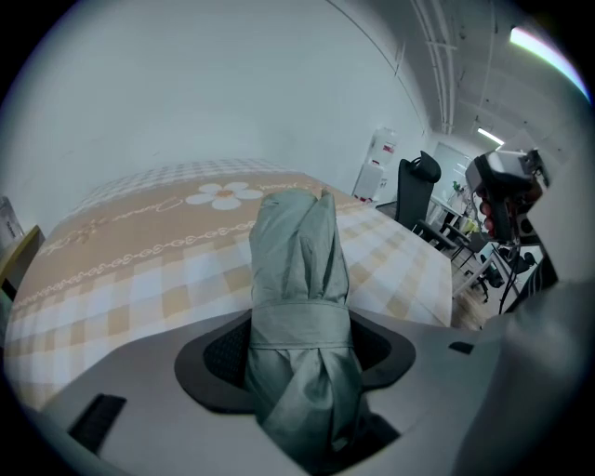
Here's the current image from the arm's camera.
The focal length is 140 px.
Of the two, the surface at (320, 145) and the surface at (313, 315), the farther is the surface at (320, 145).
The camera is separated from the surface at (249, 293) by 138 mm.
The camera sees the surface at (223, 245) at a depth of 183 mm.
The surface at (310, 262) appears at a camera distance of 96 mm.
